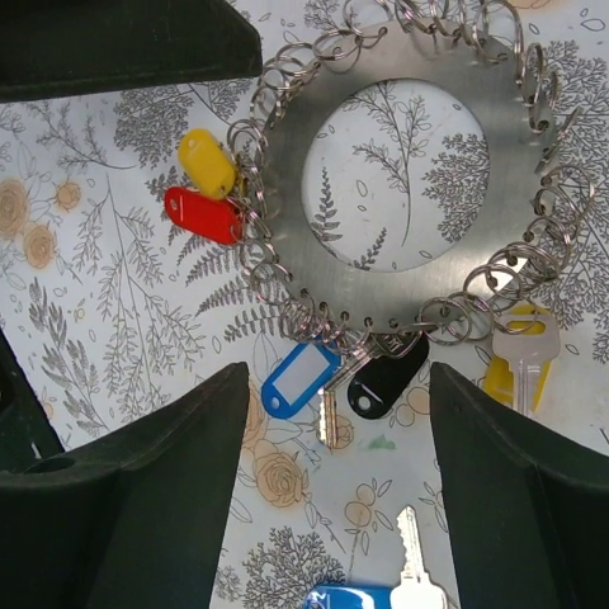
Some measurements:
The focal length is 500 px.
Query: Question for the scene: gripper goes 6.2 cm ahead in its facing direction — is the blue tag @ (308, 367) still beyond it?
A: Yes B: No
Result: B
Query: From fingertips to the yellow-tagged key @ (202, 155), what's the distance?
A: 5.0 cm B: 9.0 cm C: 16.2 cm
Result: C
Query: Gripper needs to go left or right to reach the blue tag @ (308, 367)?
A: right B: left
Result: B
